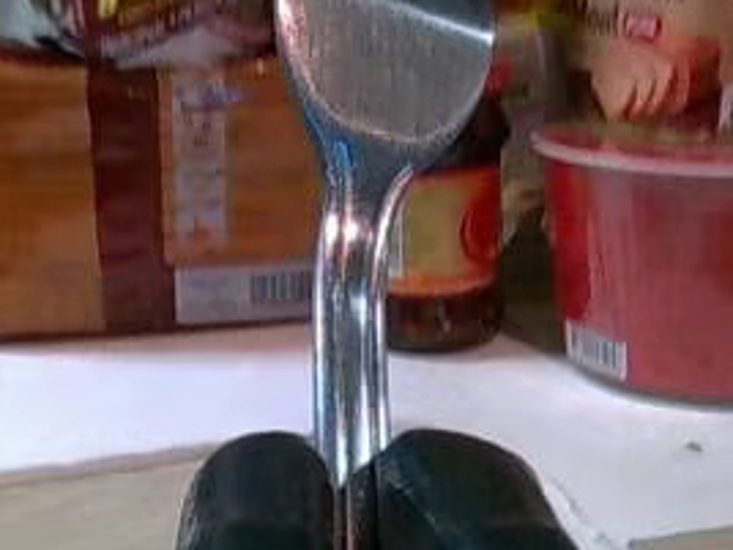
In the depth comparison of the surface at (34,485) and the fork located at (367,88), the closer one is the fork located at (367,88).
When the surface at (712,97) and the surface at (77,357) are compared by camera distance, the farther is the surface at (77,357).
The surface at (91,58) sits 43.9 cm from the camera.
